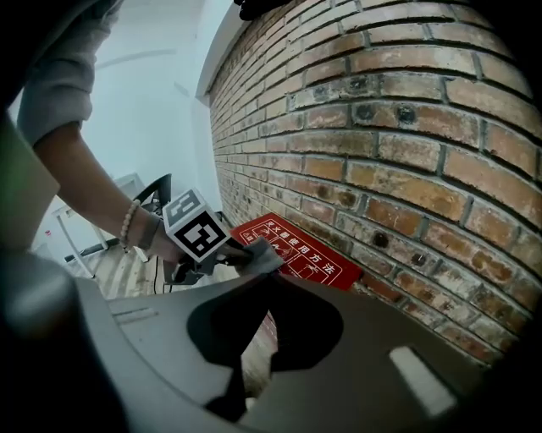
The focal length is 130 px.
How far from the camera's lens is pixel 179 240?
5.51 inches

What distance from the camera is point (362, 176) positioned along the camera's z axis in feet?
0.72

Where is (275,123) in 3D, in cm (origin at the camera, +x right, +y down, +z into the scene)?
(1.4, -30.3, 37.6)

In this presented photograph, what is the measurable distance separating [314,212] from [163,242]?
351mm

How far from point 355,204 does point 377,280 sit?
0.19 m

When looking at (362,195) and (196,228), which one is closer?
(196,228)

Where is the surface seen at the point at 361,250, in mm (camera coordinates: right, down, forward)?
(213, 87, 261)

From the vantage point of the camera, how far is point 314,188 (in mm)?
333

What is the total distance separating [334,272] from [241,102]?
0.78 meters

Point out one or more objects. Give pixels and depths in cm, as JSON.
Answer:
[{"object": "box", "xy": [301, 251], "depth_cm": 31.1}]

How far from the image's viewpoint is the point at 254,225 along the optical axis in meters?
0.43

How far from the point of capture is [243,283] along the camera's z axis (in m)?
0.08

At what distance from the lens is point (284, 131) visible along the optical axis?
1.174 ft

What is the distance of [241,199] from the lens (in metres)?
0.84

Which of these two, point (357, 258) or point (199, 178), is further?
point (199, 178)

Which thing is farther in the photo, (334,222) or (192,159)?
(192,159)

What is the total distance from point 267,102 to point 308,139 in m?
0.25

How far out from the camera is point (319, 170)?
0.30m
